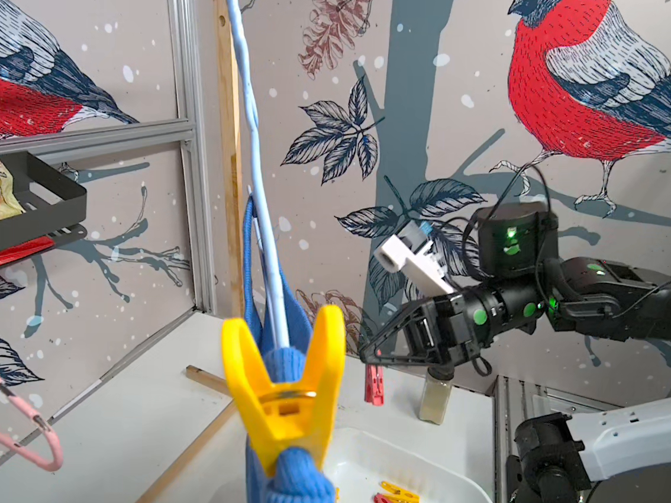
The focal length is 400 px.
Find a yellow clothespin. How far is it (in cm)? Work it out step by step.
Location: (287, 412)
Endpoints: (234, 400), (339, 385)
Apparent size = sqrt((339 - 234)^2 + (400 - 385)^2) = 106 px
Physical size ≈ 2.4 cm
Depth = focal length * physical size / apparent size = 400 * 2.4 / 106 = 9.1 cm
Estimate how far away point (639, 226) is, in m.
0.64
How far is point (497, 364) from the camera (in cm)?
83.8
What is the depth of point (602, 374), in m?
0.76
